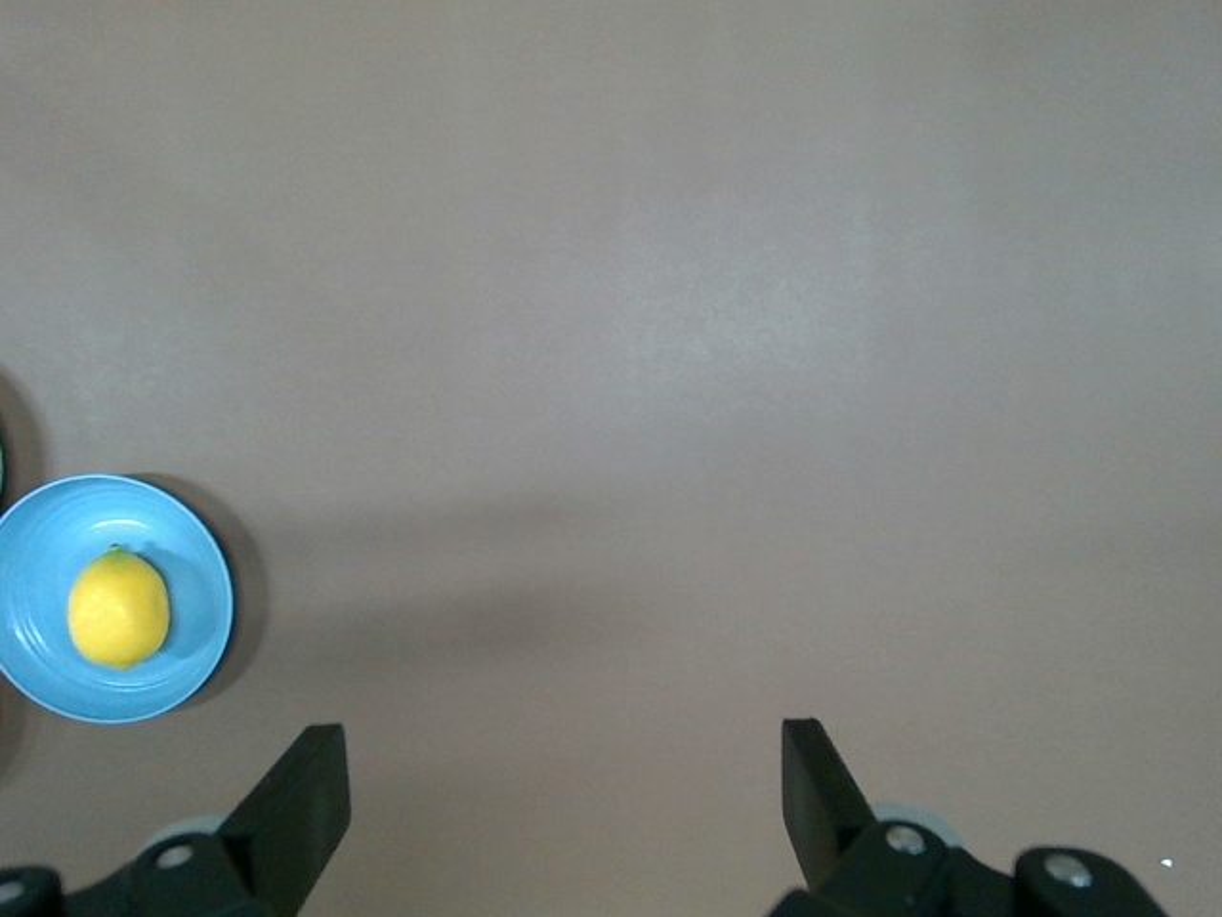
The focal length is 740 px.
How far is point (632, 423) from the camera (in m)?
0.59
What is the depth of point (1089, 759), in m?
0.62
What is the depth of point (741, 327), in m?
0.58
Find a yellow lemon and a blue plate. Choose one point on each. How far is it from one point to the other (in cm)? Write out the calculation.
Yellow lemon: at (119, 612), depth ≈ 54.0 cm
Blue plate: at (193, 572), depth ≈ 58.8 cm
Difference across the image ≈ 3.6 cm
Depth difference = 58.8 - 54.0 = 4.8 cm
Total distance = √(difference across the image² + depth difference²) = √(3.6² + 4.8²) = 6.0 cm
